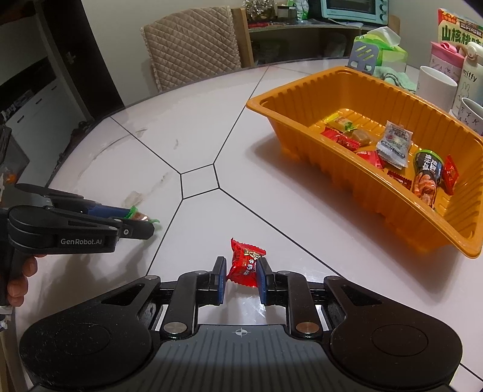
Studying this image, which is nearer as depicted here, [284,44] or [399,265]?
[399,265]

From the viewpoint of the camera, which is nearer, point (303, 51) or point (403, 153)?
point (403, 153)

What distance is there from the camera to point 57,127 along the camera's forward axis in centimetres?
184.4

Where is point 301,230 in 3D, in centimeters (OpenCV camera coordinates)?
(5.7, 2.1, 21.0)

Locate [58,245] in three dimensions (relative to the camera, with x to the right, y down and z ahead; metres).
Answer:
(-0.116, 0.023, 0.108)

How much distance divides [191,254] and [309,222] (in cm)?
11.9

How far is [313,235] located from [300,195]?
0.051 m

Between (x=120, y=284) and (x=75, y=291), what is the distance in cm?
7.6

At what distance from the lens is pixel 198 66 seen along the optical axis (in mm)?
934

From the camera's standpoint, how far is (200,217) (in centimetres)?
23.9

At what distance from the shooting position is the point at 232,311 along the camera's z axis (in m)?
0.175

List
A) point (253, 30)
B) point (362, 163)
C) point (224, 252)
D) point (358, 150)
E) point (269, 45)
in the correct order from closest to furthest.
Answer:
1. point (362, 163)
2. point (224, 252)
3. point (358, 150)
4. point (253, 30)
5. point (269, 45)

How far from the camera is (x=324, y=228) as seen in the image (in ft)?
0.677

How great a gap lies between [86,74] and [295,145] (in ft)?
10.050

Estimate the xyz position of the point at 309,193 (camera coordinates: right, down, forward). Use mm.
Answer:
(72, -15, 234)

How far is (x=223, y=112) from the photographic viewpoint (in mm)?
370

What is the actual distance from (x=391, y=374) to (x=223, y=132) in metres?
0.340

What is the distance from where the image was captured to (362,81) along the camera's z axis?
0.274 m

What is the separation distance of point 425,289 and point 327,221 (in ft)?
0.405

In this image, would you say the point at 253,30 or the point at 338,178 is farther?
the point at 253,30

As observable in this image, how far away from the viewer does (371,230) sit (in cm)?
19.4

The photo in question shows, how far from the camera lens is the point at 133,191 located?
0.285m

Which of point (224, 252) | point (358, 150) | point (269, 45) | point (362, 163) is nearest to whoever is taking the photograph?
point (362, 163)
